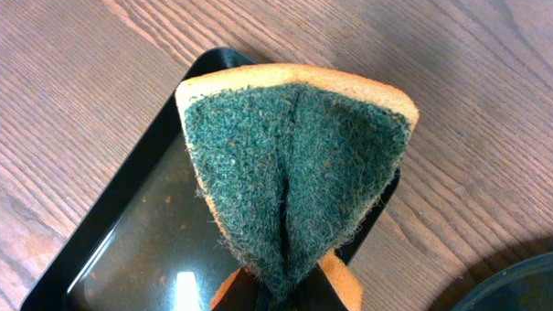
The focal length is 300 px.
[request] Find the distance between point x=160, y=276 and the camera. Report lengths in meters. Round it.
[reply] 0.26 meters
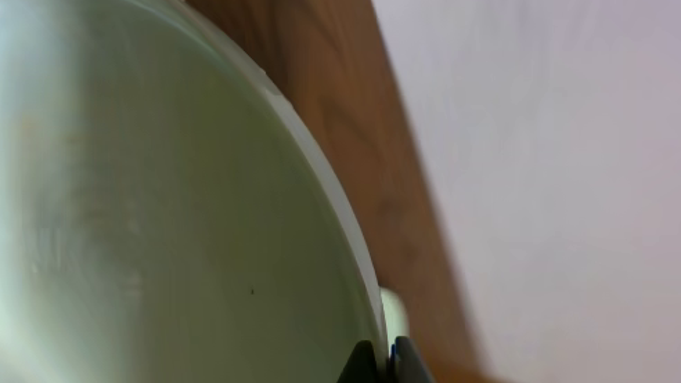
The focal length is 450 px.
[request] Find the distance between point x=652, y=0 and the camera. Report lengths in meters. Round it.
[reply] 0.29 meters
